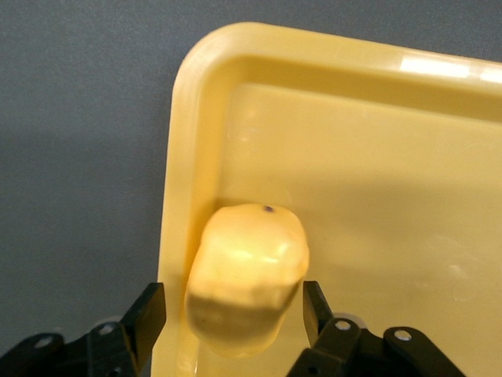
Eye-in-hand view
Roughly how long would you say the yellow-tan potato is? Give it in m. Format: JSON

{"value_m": 0.088}

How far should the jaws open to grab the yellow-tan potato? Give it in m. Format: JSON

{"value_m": 0.058}

